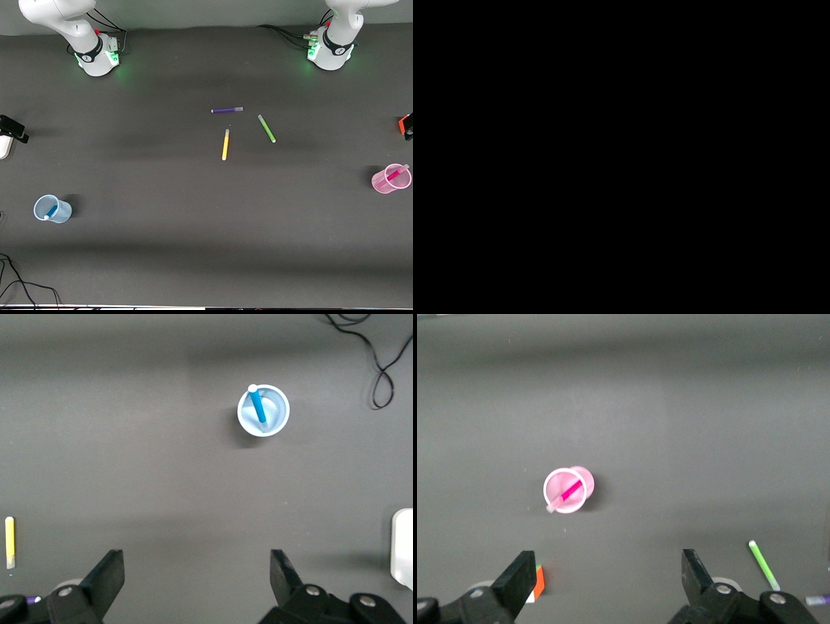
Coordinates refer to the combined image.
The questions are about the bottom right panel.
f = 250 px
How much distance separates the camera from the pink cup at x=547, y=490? 510 millimeters
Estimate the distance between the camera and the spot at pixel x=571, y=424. 587 millimeters
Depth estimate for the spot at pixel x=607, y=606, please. 626 millimeters
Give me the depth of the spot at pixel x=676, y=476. 581 millimeters
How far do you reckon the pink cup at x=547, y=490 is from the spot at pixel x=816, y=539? 615 millimeters
